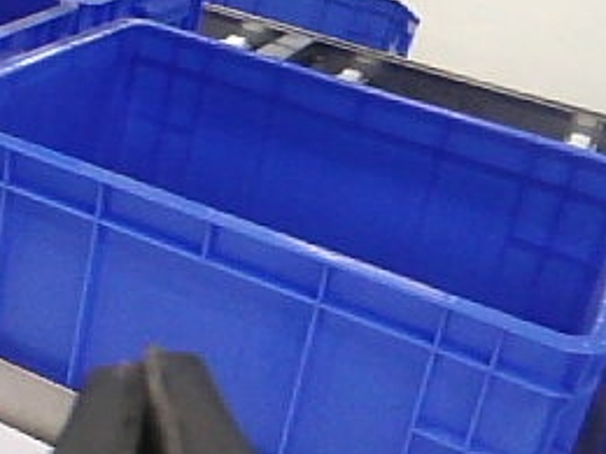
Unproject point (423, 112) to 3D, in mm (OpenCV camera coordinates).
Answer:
(91, -88, 902)

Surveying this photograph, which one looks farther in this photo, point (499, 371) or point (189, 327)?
point (189, 327)

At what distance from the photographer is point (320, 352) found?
647 mm

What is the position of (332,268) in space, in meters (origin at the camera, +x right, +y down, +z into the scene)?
(0.015, 0.022, 0.624)

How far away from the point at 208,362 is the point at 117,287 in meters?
0.07

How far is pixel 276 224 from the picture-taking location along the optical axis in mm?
963

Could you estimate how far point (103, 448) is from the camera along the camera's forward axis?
0.09 m

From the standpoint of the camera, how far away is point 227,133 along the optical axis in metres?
0.95

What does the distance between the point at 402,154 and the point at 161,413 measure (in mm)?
824

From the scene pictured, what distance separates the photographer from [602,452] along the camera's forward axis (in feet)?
2.61

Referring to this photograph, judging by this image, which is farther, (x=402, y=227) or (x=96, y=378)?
(x=402, y=227)

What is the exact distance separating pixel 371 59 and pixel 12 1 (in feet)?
2.35

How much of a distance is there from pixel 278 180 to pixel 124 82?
154 mm

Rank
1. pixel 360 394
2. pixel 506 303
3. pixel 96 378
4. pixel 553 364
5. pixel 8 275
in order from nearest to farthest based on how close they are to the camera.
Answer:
pixel 96 378 → pixel 553 364 → pixel 360 394 → pixel 8 275 → pixel 506 303

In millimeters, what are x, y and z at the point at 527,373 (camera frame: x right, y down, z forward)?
(110, 72, 610)

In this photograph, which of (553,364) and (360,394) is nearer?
(553,364)

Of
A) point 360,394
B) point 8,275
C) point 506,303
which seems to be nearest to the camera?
point 360,394

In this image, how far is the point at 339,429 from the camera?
661 mm

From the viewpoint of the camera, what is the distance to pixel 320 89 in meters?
0.92

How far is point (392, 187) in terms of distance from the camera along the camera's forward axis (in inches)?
36.41

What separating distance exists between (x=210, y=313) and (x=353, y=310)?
85 millimetres

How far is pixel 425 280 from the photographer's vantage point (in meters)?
0.94

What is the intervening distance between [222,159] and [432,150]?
0.17 metres
